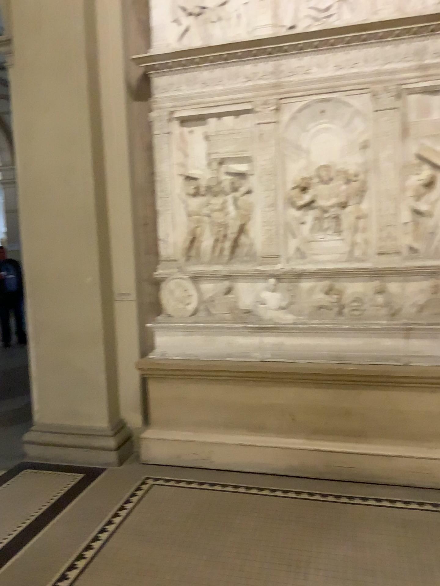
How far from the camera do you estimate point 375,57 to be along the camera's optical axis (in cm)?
310

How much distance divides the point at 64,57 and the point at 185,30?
877 mm

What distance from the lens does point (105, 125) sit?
357 cm

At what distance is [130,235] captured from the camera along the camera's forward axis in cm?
371

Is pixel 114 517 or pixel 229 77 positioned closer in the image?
pixel 114 517

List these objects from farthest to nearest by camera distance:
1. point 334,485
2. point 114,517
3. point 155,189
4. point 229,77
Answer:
point 155,189 > point 229,77 > point 334,485 > point 114,517

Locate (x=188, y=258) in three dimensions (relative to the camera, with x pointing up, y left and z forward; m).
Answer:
(0.24, 0.24, 3.57)

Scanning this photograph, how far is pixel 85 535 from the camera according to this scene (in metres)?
2.68

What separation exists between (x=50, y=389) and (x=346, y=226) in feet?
8.18

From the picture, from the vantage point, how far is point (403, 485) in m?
3.06

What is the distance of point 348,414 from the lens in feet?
10.6

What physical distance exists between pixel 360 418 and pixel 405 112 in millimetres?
1999

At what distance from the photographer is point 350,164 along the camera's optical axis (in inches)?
127

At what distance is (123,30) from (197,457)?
3172mm

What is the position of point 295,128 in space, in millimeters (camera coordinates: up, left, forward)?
(1102, -504, 3297)

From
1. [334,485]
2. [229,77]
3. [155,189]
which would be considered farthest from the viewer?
[155,189]

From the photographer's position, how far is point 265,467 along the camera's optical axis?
3316mm

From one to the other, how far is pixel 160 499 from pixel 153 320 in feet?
4.08

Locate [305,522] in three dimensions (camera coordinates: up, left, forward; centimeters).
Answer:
(-130, -47, 274)

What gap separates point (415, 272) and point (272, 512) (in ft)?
5.71

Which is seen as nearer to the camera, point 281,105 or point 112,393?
point 281,105

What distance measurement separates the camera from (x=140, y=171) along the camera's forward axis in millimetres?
3729

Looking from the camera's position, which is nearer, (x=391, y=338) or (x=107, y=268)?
(x=391, y=338)
